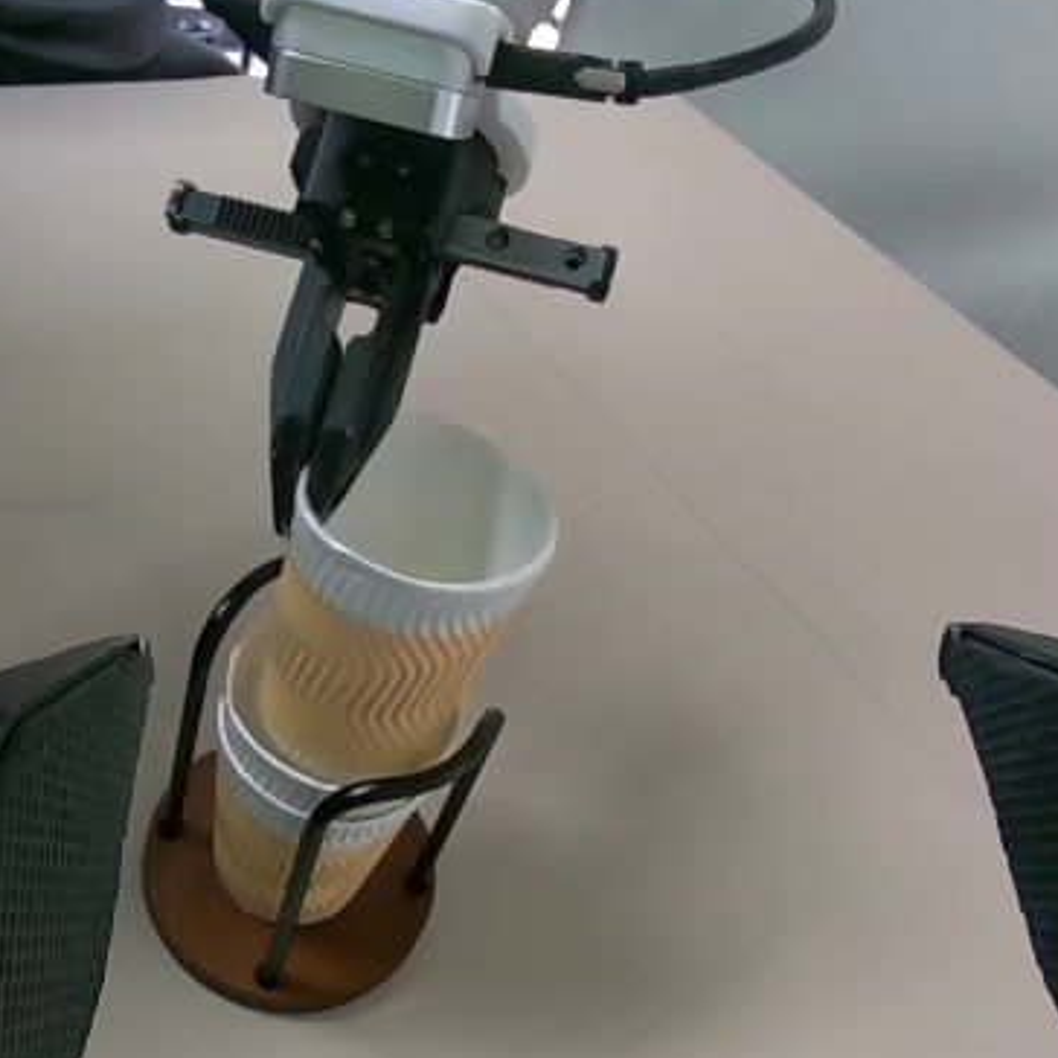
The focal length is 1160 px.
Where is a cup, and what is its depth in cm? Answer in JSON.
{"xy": [402, 588], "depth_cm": 27.3}
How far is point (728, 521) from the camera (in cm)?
58.9
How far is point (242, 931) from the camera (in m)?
0.365
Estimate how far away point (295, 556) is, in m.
0.289
